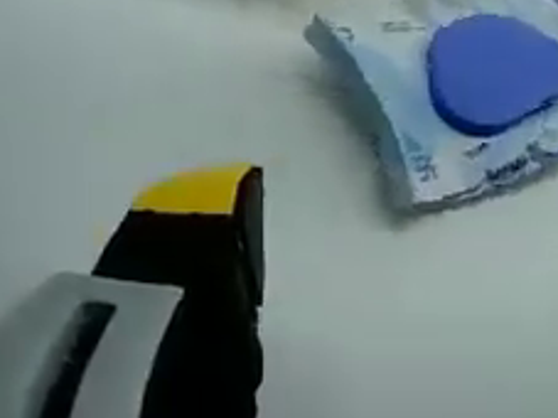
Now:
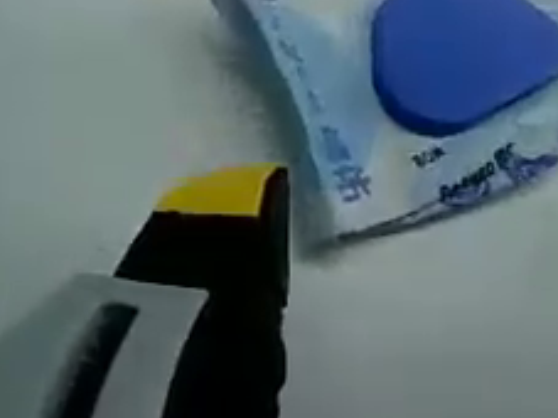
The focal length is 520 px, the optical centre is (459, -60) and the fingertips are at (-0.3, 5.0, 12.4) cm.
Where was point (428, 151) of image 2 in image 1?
[476, 147]
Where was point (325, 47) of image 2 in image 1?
[393, 74]
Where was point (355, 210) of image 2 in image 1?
[427, 187]
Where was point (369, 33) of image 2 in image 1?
[425, 62]
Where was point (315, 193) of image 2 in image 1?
[401, 172]
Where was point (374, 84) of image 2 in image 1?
[432, 99]
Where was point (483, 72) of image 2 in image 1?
[512, 88]
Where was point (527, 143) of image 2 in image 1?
[550, 141]
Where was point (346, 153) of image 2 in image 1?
[419, 146]
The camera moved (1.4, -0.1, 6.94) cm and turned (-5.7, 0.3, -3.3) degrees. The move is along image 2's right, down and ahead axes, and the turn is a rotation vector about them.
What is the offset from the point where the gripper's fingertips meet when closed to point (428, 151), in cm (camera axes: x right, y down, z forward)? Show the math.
Match in image 1: (476, 147)
Lens distortion: significant, but it mostly cancels in the depth
Without the rotation = (476, 147) rotated by (5.7, -0.3, 3.3) degrees = (463, 90)
Shift in y = 90 - 151 = -61 px
Pixels from centre = 90 - (-60) = 150 px
Depth = (focal length × move down - pixels from centre × move ahead) / shift = (520 × (-0.1) - 150 × 6.94) / (-61) = (-52 - 1041) / (-61) = -1093 / (-61) = 17.9 cm
Right of the camera ≈ -1.1 cm
Down from the camera ≈ 7.7 cm
From the fingertips = (right, down, depth) - fingertips = (-1.1, 7.7, 17.9) - (-0.3, 5.0, 12.4) = (-0.8, 2.7, 5.5) cm
Between the fingers? no
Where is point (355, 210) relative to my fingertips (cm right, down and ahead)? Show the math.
Match in image 1: (427, 187)
Lens distortion: significant, but it mostly cancels in the depth
Without the rotation = (427, 187) rotated by (5.7, -0.3, 3.3) degrees = (413, 124)
Shift in y = 124 - 210 = -86 px
Pixels from centre = 124 - (-60) = 184 px
Depth = (focal length × move down - pixels from centre × move ahead) / shift = (520 × (-0.1) - 184 × 6.94) / (-86) = (-52 - 1276.96) / (-86) = -1328.96 / (-86) = 15.5 cm
Right of the camera ≈ -3.5 cm
Down from the camera ≈ 9.0 cm
From the fingertips = (right, down, depth) - fingertips = (-3.5, 9.0, 15.5) - (-0.3, 5.0, 12.4) = (-3.2, 4.0, 3.1) cm
Between the fingers? no
